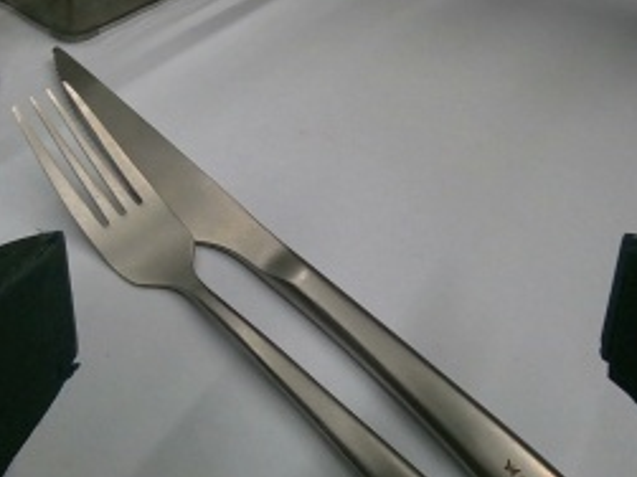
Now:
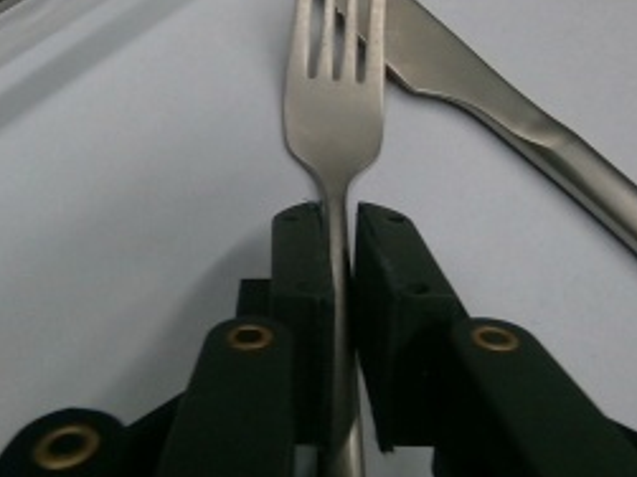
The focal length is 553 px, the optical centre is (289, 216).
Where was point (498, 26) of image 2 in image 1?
[262, 179]
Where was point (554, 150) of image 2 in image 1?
[291, 278]
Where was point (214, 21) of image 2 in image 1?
[16, 180]
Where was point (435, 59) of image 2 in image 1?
[201, 207]
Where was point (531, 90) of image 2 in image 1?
[283, 229]
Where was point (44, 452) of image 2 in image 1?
on the gripper
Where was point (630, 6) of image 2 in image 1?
[371, 160]
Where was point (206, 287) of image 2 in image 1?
out of view
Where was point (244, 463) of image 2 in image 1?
on the gripper
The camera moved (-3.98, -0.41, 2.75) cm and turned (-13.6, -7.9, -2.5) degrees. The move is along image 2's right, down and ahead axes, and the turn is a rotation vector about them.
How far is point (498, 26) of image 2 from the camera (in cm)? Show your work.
Match in image 1: (262, 179)
Lens distortion: small
With the camera's turn undone = (262, 179) rotated by (13.6, 7.9, 2.5) degrees = (344, 42)
Parallax in x = 344 − 498 = -154 px
Pixels from centre = 344 − 289 = 55 px
Depth = (focal length × move right − pixels from centre × move ahead) / parallax = (553 × (-3.98) − 55 × 2.75) / (-154) = (-2200.94 − 151.25) / (-154) = -2352.19 / (-154) = 15.3 cm
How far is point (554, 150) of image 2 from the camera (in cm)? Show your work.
Match in image 1: (291, 278)
Lens distortion: small
With the camera's turn undone = (291, 278) rotated by (13.6, 7.9, 2.5) degrees = (368, 148)
Parallax in x = 368 − 554 = -186 px
Pixels from centre = 368 − 289 = 79 px
Depth = (focal length × move right − pixels from centre × move ahead) / parallax = (553 × (-3.98) − 79 × 2.75) / (-186) = (-2200.94 − 217.25) / (-186) = -2418.19 / (-186) = 13.0 cm
